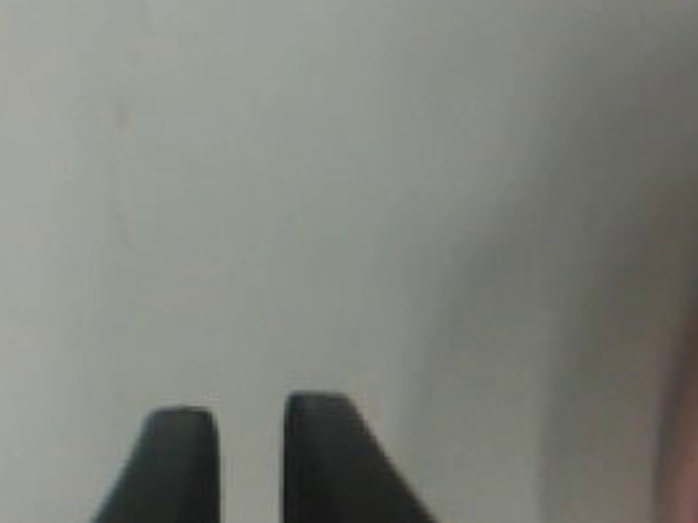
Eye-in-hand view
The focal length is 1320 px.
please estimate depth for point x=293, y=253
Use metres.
The depth is 0.225 metres.
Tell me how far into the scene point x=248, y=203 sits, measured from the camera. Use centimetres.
I'd estimate 22.3 centimetres.
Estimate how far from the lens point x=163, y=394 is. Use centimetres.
About 22.4 centimetres.
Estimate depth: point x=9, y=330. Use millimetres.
Depth: 220 millimetres.
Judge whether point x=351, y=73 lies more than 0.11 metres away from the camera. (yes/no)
Yes.
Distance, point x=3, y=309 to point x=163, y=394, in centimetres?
That's roughly 3.0 centimetres.
